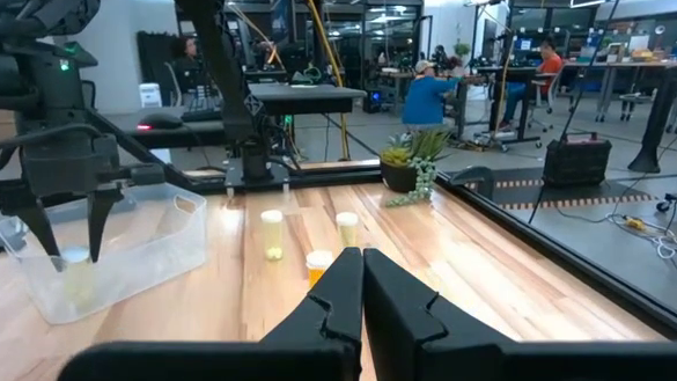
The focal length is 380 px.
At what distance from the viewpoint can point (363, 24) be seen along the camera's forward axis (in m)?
5.096

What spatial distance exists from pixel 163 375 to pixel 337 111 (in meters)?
1.300

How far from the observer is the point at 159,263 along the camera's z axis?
17.09 inches

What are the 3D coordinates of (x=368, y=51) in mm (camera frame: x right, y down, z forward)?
(413, -1922, 5199)

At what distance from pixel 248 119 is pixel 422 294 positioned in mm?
644

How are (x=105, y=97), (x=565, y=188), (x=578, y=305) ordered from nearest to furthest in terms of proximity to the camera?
(x=578, y=305)
(x=565, y=188)
(x=105, y=97)

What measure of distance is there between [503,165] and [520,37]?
1.896 metres

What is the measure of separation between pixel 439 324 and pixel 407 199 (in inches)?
25.55

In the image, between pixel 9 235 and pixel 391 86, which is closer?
pixel 9 235

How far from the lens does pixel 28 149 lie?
312mm

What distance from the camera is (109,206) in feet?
1.227

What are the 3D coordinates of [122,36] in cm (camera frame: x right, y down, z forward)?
(-262.9, -186.9, 445.2)

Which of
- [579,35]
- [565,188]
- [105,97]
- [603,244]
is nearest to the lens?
[603,244]

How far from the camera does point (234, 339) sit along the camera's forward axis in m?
0.353

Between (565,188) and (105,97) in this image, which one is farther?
(105,97)

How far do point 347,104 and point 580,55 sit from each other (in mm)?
5116

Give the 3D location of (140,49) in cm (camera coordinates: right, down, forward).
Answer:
(-239.1, -170.4, 443.6)

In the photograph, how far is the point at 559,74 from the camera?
4.732 m

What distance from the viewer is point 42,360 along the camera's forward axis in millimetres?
324

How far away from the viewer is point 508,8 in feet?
16.195

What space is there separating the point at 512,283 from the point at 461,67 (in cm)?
509.9

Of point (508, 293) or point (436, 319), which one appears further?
point (508, 293)

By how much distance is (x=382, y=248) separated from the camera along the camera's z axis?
0.532m
